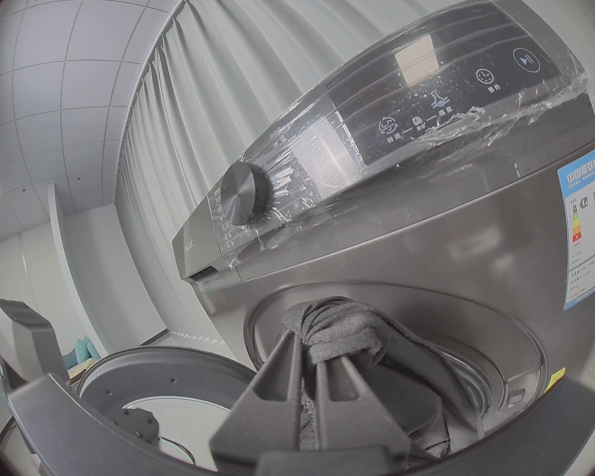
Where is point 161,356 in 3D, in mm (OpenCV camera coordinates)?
(-224, 197, 238)

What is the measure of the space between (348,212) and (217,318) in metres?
0.34

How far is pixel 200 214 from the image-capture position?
0.25 meters

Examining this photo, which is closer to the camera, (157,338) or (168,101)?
(168,101)

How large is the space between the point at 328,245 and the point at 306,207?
0.04m

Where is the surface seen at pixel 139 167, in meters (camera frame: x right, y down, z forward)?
(-1.796, -0.771, 1.657)

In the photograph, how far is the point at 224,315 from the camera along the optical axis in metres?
0.32

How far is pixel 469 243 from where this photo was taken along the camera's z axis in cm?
9.3

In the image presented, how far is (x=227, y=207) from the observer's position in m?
0.18

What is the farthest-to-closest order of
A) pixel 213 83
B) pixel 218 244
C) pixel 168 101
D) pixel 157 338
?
pixel 157 338
pixel 168 101
pixel 213 83
pixel 218 244

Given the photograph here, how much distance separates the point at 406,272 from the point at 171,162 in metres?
1.56

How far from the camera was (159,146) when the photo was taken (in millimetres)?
1247

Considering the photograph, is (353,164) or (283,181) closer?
(353,164)

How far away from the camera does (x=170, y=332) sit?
298.3 centimetres

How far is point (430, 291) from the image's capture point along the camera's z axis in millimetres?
119

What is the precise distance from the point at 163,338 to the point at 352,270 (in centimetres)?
426.9

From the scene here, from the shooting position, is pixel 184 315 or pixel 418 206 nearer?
pixel 418 206

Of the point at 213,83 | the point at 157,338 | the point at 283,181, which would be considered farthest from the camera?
the point at 157,338

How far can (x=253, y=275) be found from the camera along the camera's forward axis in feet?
0.71

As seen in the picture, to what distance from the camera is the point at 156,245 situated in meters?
1.86

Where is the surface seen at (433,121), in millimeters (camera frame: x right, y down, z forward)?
(76, -65, 78)

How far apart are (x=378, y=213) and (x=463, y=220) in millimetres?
56
